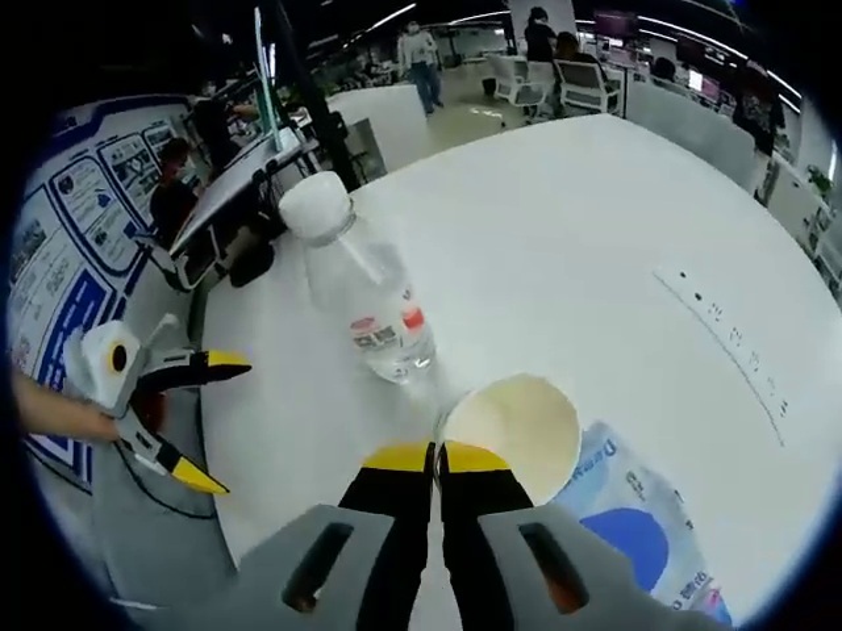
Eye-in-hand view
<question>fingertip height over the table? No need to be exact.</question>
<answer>81 mm</answer>
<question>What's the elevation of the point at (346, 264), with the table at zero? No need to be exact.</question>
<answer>137 mm</answer>
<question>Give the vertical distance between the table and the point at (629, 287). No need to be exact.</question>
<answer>0 mm</answer>
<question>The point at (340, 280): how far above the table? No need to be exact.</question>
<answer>131 mm</answer>
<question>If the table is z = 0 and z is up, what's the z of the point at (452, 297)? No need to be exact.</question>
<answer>0 mm</answer>
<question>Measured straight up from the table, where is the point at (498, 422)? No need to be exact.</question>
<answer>96 mm</answer>
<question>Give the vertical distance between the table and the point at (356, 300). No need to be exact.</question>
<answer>119 mm</answer>
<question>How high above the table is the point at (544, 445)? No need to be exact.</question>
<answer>89 mm</answer>
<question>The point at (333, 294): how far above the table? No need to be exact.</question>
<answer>125 mm</answer>
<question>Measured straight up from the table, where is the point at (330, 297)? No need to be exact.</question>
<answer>124 mm</answer>
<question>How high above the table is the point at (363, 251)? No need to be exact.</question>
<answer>138 mm</answer>
